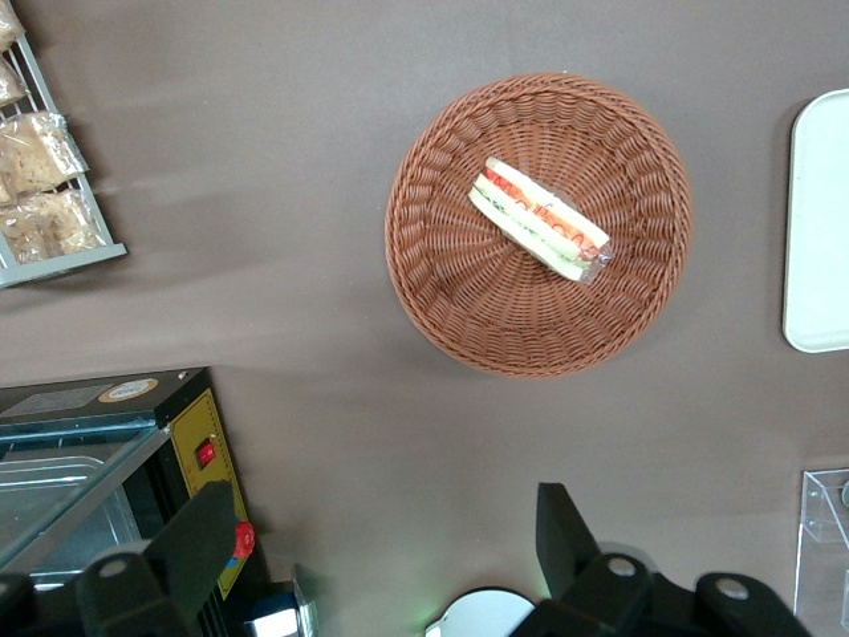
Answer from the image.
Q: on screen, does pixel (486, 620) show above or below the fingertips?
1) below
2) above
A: 1
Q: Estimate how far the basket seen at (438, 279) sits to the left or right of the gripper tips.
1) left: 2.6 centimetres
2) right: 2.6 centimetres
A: 2
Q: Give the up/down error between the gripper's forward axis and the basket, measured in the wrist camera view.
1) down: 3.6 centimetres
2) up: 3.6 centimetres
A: 2
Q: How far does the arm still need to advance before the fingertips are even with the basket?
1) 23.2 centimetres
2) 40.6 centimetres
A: 2
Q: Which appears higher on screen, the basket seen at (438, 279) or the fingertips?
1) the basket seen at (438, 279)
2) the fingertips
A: 1
